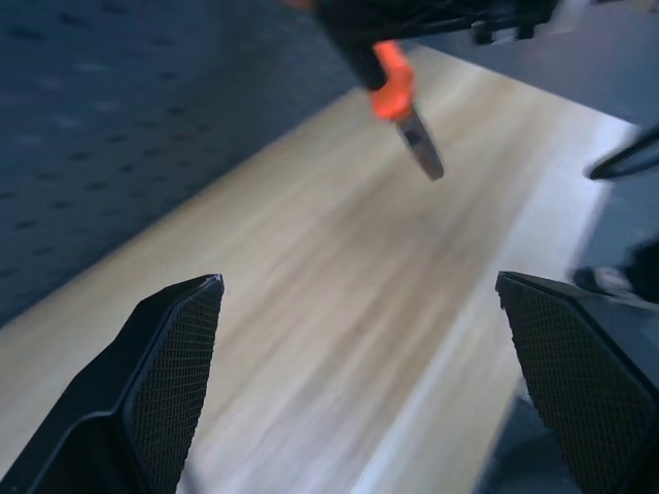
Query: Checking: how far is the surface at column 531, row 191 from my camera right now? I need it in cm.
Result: Estimated at 38.2 cm.
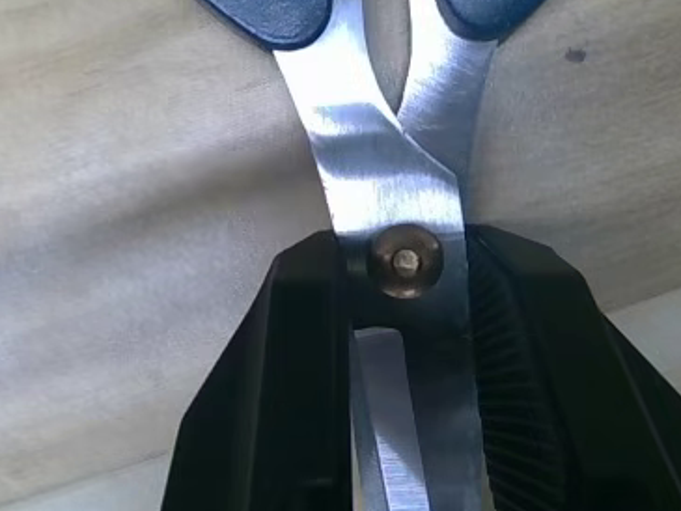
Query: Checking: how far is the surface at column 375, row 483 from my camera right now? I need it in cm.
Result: Estimated at 10.6 cm.
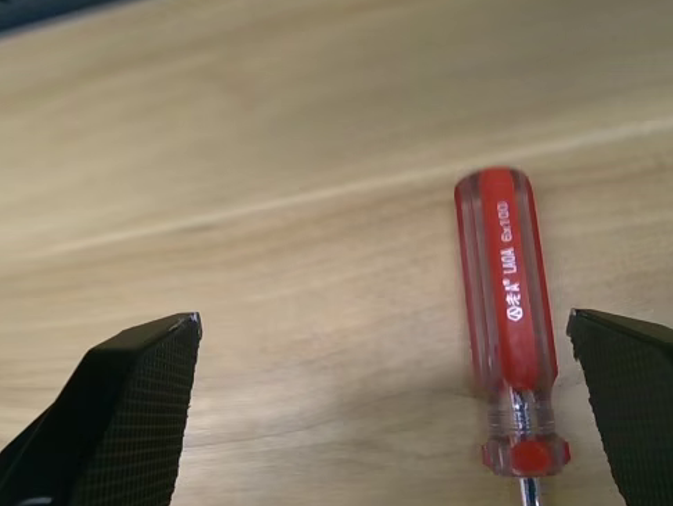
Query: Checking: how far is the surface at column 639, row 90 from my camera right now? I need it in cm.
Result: Estimated at 18.0 cm.
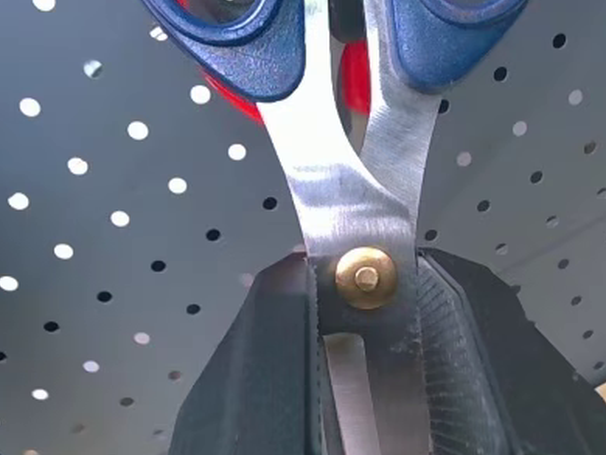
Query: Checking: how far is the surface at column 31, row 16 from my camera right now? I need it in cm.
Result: Estimated at 18.1 cm.
